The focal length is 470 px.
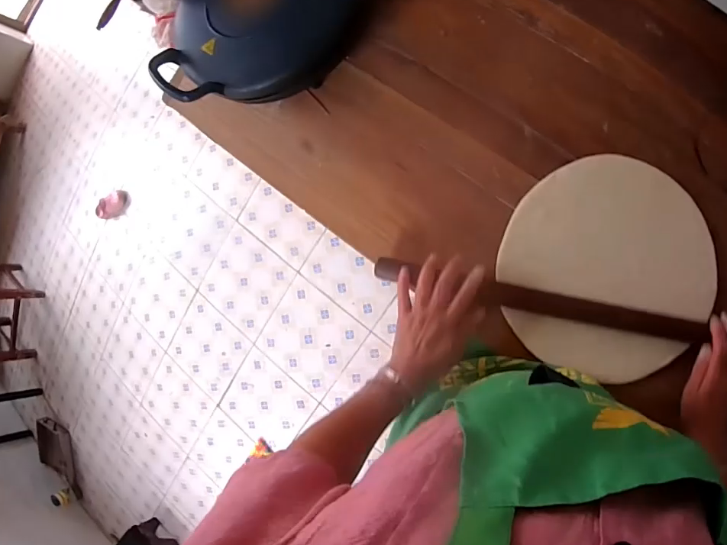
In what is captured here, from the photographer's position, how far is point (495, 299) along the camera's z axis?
1.845ft

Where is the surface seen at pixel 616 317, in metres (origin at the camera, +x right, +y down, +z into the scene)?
(0.315, 0.061, 0.529)

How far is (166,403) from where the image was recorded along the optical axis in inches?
70.14

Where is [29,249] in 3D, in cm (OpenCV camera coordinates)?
(-193.2, -9.2, 222.2)

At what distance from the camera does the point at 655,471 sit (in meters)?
0.216

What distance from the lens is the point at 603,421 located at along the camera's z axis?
11.50 inches

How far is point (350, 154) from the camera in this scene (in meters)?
0.637

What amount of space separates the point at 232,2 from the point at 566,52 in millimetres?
470

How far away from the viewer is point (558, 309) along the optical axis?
0.545 m

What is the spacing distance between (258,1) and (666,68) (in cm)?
56.4

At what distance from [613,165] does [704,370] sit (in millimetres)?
280

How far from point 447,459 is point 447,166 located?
0.415 m

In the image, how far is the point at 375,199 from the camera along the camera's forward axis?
627mm

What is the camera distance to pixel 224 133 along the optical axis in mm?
709

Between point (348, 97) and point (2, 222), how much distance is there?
2924 mm

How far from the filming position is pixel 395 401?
515mm

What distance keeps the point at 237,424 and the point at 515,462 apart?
5.076 feet

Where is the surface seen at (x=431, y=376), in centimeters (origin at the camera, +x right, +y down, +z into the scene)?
(7.9, 12.2, 54.2)
